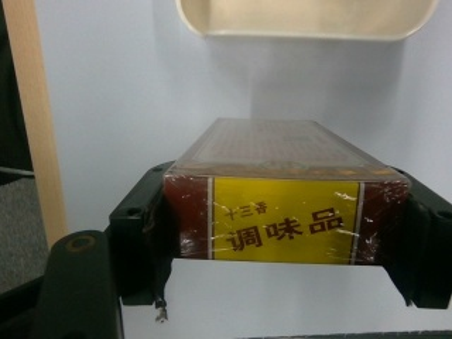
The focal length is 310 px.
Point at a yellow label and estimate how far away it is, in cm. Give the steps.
Pixel: (283, 219)
Edge pixels: (214, 218), (355, 223)
Size in the image = sqrt((355 - 214)^2 + (223 - 218)^2) = 141 px
Real size: about 3.3 cm
Distance from the camera = focal length * real size / size in the image = 310 * 3.3 / 141 = 7.3 cm
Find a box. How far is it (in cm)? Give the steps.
Pixel: (281, 197)
Edge pixels: (164, 186), (406, 195)
Size in the image = sqrt((406 - 164)^2 + (195 - 186)^2) = 242 px
Real size: about 5.8 cm
Distance from the camera = focal length * real size / size in the image = 310 * 5.8 / 242 = 7.4 cm
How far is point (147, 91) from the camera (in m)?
0.26
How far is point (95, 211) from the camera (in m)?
0.28
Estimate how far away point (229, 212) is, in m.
0.07
